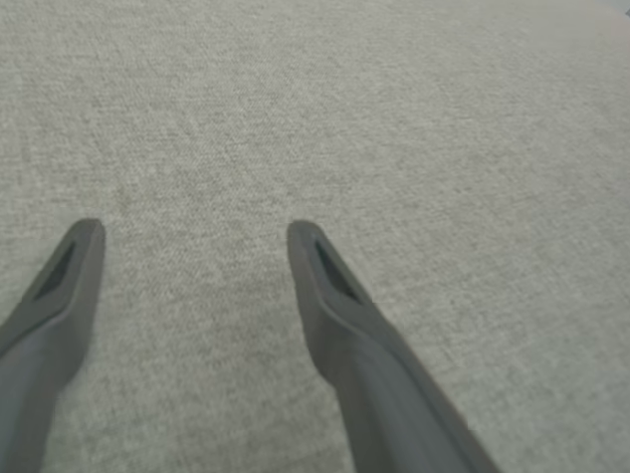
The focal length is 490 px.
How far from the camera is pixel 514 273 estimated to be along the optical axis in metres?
0.156

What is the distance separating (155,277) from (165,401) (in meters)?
0.027

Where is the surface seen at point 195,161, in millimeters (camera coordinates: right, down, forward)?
(-33, -21, 131)

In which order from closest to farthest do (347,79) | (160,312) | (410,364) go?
(410,364) < (160,312) < (347,79)

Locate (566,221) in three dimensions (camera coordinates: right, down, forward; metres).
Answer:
(0.084, -0.006, 0.184)

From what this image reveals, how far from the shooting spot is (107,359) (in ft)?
0.294

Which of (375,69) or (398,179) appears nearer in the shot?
(398,179)

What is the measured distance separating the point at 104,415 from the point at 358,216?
0.086m

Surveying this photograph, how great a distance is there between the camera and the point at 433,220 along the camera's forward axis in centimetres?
15.6

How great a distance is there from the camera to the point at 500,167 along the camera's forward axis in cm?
19.1

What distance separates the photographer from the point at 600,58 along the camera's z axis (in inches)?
13.42

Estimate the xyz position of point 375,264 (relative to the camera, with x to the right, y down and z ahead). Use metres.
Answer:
(0.015, 0.007, 0.135)

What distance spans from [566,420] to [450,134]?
0.337 ft

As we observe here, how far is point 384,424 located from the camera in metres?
0.068

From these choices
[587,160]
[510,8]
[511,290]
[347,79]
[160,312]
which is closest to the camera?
[160,312]

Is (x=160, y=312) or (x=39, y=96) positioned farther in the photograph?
(x=39, y=96)

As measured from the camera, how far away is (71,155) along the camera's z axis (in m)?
0.115

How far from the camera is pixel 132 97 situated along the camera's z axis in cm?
13.9

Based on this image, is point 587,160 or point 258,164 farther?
point 587,160

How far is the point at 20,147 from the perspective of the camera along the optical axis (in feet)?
0.362

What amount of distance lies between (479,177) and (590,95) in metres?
0.142

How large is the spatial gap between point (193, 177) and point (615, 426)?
4.79 inches

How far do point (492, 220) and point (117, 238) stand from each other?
11.7 cm
